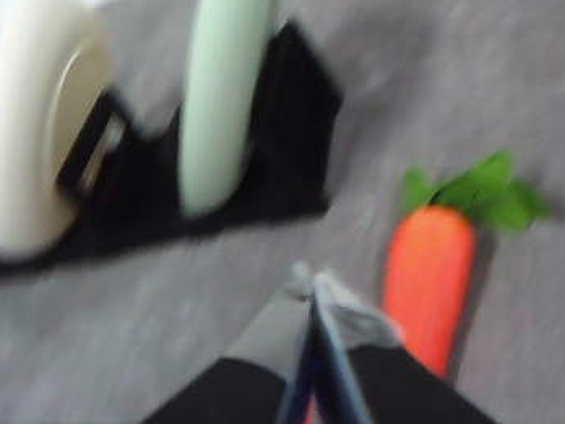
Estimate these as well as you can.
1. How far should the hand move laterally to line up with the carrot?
Right by 6 cm.
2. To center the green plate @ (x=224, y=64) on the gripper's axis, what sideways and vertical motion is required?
Left by 5 cm and down by 2 cm.
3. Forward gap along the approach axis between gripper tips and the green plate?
25 cm.
